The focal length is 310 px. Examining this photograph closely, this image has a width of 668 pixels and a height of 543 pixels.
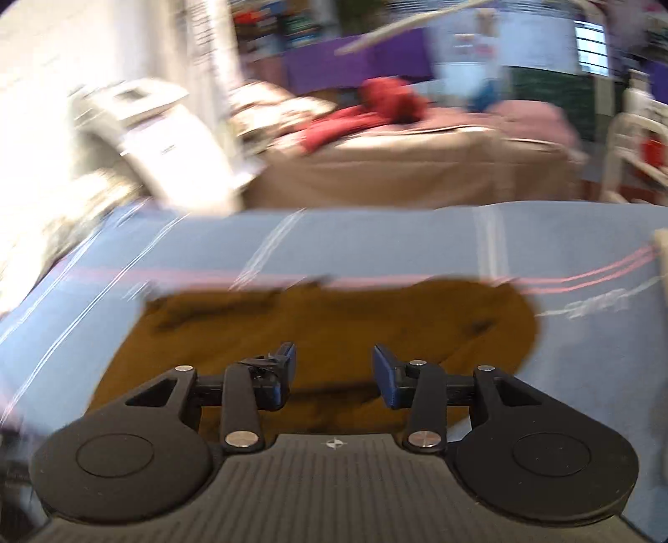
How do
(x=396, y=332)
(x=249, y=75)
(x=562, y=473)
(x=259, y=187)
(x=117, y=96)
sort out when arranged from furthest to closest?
(x=249, y=75), (x=259, y=187), (x=117, y=96), (x=396, y=332), (x=562, y=473)

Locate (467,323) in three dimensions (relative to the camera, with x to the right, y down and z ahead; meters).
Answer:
(0.111, 0.043, 0.245)

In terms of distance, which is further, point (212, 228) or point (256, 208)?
point (256, 208)

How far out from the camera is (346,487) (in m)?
0.043

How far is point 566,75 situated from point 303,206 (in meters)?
3.055

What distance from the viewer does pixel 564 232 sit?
0.306 m

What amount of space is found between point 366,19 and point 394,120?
85.28 inches

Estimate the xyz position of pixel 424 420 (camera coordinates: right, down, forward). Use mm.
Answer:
(20, 33, 62)

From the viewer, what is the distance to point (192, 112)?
3.359 ft

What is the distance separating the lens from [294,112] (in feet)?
4.145

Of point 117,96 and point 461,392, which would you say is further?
point 117,96

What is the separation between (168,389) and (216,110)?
1.235 metres

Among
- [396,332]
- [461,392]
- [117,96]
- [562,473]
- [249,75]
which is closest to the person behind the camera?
[562,473]

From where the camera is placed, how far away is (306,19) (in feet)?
5.929

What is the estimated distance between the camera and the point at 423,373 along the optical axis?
88mm

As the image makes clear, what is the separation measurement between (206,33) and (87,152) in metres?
0.649

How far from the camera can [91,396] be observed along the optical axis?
0.255 metres

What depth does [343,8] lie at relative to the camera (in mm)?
2156

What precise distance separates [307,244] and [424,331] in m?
0.225

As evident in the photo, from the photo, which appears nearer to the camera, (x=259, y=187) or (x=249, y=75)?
(x=259, y=187)

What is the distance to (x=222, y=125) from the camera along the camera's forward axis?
1054 mm

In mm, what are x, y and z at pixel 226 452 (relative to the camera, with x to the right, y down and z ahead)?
(-22, 36, 51)

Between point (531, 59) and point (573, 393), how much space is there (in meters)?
3.607
